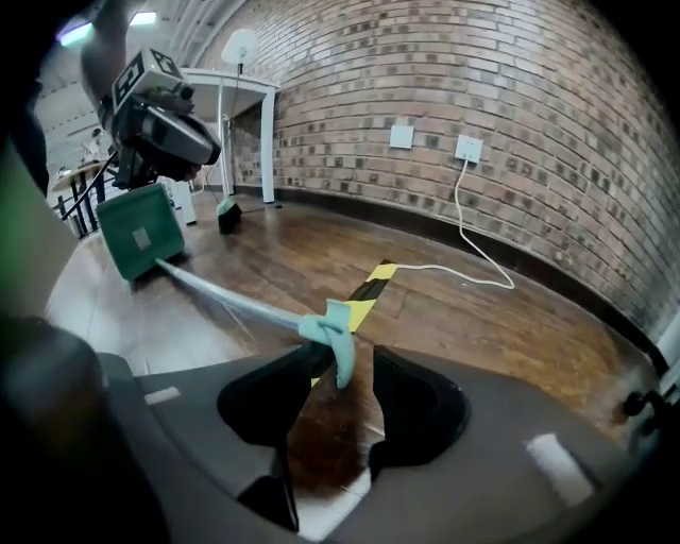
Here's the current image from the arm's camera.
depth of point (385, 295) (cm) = 31.4
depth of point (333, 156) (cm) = 69.1
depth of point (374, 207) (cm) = 69.3
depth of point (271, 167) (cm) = 85.6
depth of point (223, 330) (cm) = 20.8
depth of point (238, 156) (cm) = 108.1
